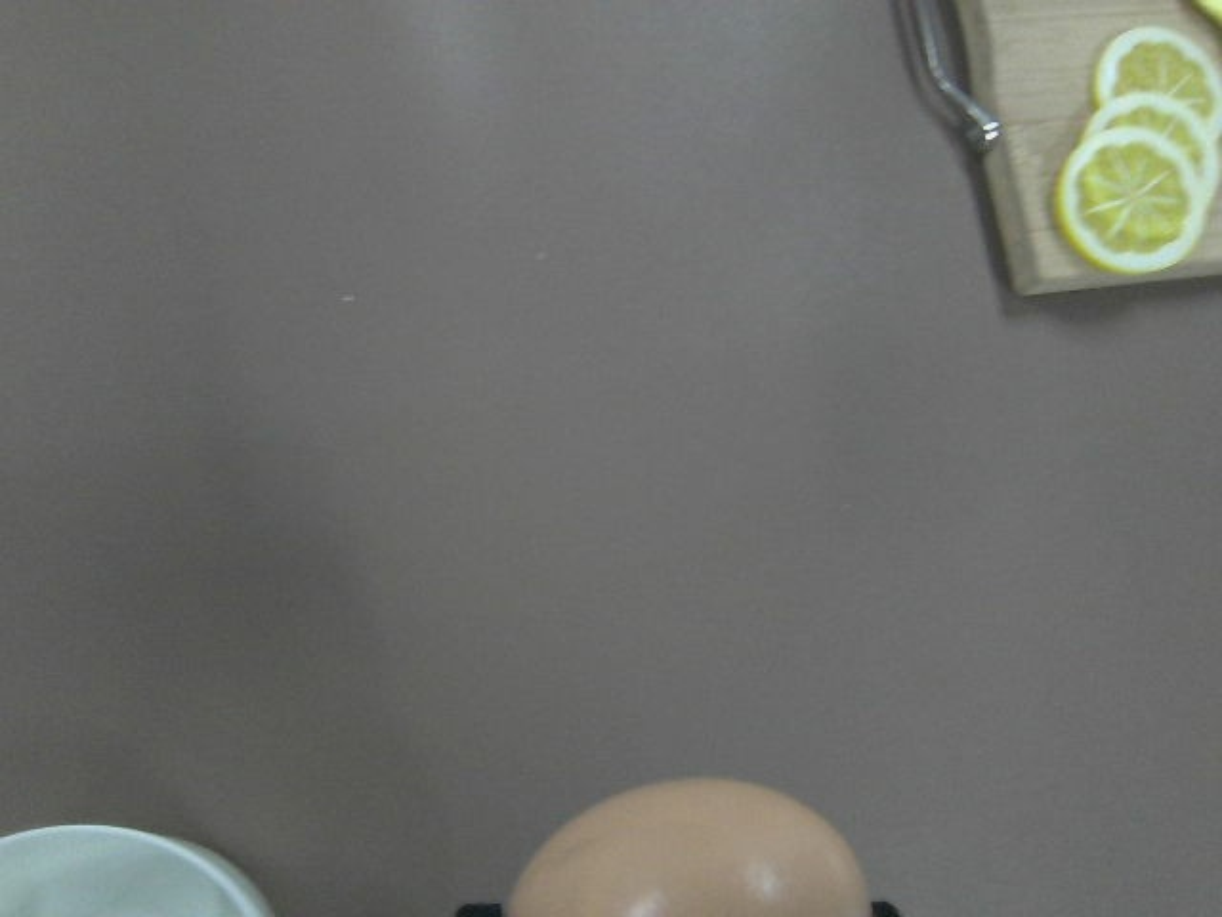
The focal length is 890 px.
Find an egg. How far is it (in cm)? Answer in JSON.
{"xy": [680, 849], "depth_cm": 14.3}
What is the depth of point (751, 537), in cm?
32.0
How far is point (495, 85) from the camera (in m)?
0.34
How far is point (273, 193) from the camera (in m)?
0.32
